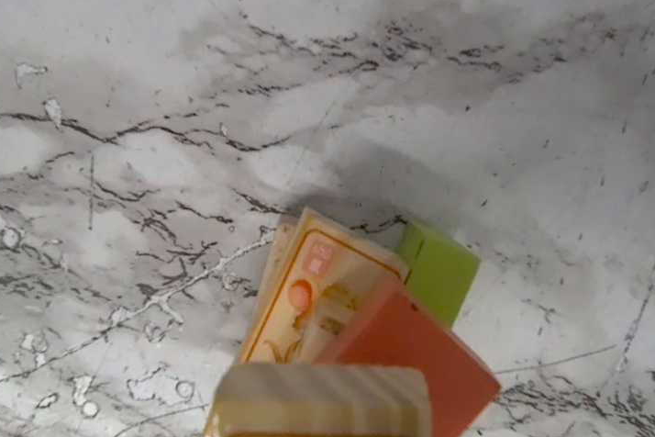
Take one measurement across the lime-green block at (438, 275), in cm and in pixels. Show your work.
True span ≈ 1.8 cm
Opposite edges: (401, 256), (468, 291)
Span in pixels = √((468 - 401)² + (291 - 256)²) = 76 px
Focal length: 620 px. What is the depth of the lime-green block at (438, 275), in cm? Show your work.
Distance = focal length × true span / span in pixels = 620 × 1.8 / 76 = 14.7 cm
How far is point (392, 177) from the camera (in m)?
0.18
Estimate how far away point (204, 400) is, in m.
0.18
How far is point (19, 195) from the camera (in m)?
0.17
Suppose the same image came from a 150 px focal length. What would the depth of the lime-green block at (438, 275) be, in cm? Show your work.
Distance = focal length × true span / span in pixels = 150 × 1.8 / 76 = 3.6 cm
